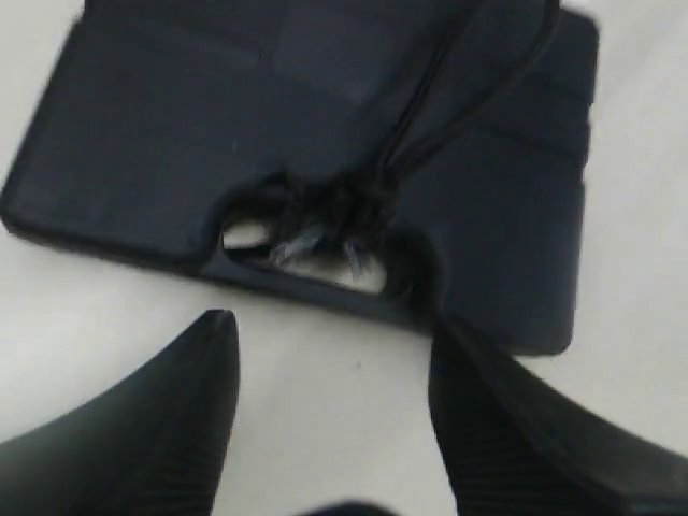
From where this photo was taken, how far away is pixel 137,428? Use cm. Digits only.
6.9
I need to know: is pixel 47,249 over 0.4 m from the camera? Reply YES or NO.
NO
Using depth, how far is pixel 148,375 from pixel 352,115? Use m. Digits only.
0.184
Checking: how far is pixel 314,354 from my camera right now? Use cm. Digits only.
28.2
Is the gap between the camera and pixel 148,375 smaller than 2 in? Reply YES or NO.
NO
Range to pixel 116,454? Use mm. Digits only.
61
